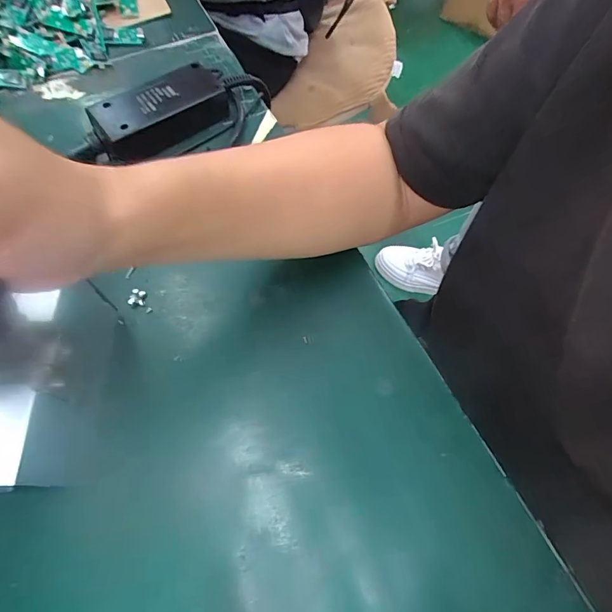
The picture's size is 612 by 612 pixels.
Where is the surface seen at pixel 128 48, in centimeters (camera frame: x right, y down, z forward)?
(-19.1, -27.6, 44.2)

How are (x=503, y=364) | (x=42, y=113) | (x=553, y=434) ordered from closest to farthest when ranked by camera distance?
(x=553, y=434), (x=503, y=364), (x=42, y=113)

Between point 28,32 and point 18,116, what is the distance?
10.0cm

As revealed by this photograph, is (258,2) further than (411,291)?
Yes

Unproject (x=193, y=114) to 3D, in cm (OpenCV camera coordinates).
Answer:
(-10.2, -17.3, 37.2)

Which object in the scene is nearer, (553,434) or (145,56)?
(553,434)

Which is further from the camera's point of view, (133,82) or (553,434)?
(133,82)

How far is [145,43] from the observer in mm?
450

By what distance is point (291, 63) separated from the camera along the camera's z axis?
72.3 cm

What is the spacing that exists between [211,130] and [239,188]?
19.1 cm

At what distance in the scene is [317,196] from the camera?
270 millimetres

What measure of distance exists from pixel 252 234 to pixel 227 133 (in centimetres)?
18.5

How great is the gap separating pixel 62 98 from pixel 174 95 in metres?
0.131

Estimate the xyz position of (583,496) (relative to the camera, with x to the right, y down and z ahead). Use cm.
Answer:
(17.7, 12.2, 26.3)

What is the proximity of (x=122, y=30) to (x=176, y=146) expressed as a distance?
186mm

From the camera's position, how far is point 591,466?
260 millimetres

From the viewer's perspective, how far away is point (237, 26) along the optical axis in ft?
2.094

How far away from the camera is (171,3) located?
0.546 metres

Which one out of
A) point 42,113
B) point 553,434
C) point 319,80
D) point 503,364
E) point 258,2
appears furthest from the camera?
point 319,80

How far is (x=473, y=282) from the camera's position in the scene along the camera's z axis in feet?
1.084

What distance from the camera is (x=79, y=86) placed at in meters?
0.417

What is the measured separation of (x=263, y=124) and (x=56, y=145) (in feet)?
0.634

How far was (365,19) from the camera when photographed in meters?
0.795
